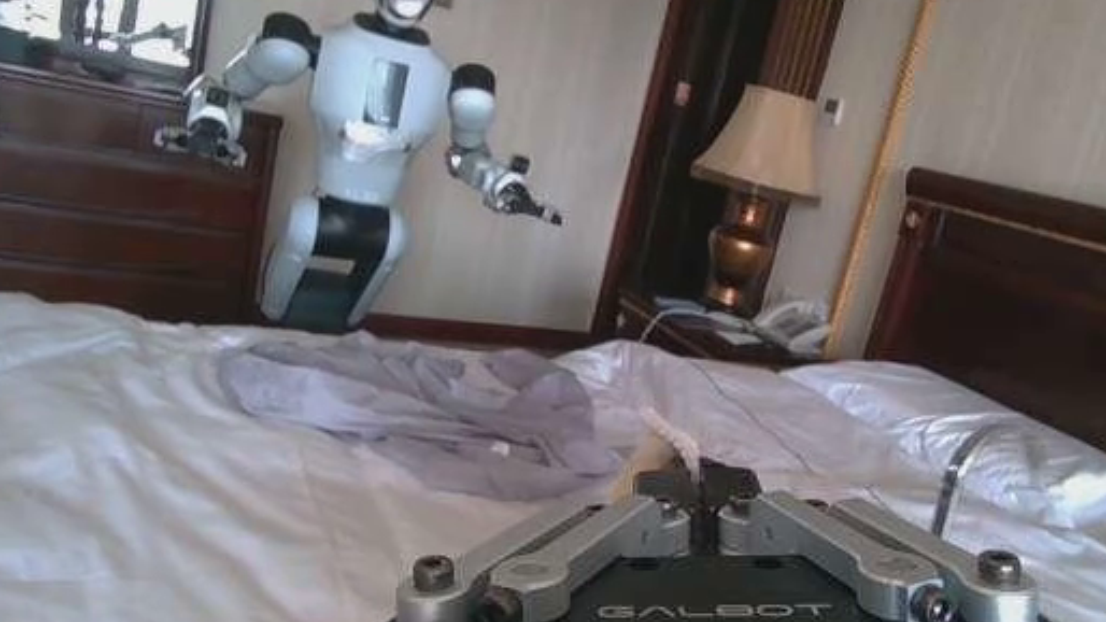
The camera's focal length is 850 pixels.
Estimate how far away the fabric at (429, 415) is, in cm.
123.3
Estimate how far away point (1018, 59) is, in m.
2.24
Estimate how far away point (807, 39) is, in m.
2.97
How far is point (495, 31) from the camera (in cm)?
353.5
